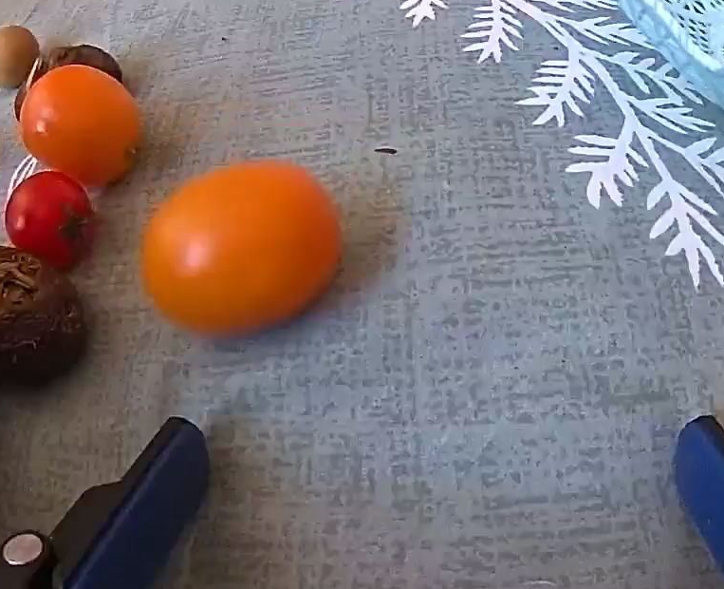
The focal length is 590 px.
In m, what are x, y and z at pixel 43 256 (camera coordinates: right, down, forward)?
(-0.088, -0.009, 0.143)

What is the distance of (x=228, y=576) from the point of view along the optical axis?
0.330ft

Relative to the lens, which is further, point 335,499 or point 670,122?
point 670,122

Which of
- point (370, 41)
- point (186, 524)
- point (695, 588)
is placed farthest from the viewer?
point (370, 41)

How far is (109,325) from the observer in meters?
0.138

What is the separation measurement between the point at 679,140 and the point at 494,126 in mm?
56

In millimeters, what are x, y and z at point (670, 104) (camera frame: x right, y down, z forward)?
(95, -59, 157)

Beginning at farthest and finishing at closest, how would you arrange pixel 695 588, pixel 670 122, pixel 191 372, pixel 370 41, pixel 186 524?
pixel 370 41 → pixel 670 122 → pixel 191 372 → pixel 186 524 → pixel 695 588

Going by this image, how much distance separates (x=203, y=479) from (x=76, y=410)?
0.040 metres

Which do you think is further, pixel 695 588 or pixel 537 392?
pixel 537 392

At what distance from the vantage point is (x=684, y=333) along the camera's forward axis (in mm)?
116

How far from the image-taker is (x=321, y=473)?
11.1 cm

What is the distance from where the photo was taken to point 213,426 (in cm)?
12.0

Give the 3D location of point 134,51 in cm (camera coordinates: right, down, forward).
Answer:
(-9.5, -9.6, 21.1)

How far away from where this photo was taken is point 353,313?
13.1 cm

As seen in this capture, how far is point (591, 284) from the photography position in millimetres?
127

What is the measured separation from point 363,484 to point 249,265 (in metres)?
0.047

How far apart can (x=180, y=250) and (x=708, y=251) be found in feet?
0.402

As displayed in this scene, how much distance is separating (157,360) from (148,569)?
0.182 ft

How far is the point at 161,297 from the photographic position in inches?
4.59

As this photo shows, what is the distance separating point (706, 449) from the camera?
0.088m

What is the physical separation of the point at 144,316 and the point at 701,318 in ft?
0.437

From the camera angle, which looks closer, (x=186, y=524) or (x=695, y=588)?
(x=695, y=588)
